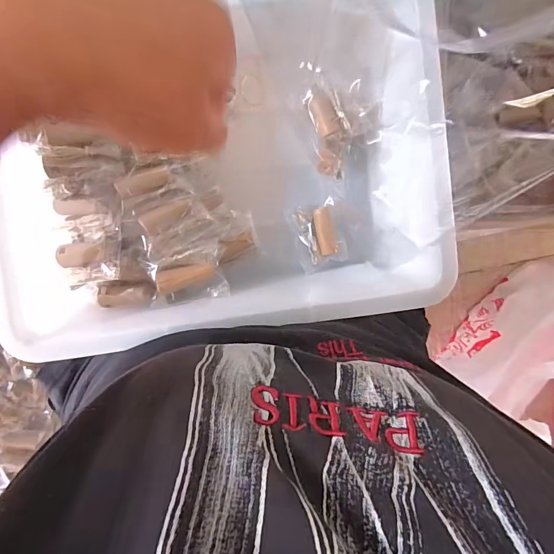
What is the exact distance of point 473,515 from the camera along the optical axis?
174 mm

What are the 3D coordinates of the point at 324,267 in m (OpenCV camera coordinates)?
(0.050, -0.011, 0.407)

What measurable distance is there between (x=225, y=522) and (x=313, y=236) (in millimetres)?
287

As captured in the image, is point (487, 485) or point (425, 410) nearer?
point (487, 485)

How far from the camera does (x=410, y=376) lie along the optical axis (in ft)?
0.781

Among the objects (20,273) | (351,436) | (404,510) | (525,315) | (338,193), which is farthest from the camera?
(525,315)

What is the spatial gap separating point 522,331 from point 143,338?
0.710m

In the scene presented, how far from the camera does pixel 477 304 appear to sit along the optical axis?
939 millimetres

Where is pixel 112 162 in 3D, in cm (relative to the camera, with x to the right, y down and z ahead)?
(-14.4, -10.0, 31.5)

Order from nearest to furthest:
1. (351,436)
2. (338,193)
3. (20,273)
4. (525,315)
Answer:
(351,436) < (20,273) < (338,193) < (525,315)

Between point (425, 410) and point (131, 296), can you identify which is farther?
point (131, 296)

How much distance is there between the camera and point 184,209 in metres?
0.341

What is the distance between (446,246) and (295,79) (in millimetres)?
211

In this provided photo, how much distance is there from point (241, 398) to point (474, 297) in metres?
0.901

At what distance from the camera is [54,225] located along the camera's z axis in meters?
0.335

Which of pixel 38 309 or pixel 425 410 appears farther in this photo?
pixel 38 309

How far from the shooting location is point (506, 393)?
0.904 meters

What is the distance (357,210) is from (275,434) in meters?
0.283

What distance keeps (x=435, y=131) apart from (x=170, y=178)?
22.8cm

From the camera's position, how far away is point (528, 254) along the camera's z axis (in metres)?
0.961

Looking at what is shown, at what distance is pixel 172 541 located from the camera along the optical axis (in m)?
0.141

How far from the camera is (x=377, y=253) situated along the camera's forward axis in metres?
0.398

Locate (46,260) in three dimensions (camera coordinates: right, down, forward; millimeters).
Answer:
(-206, -15, 325)
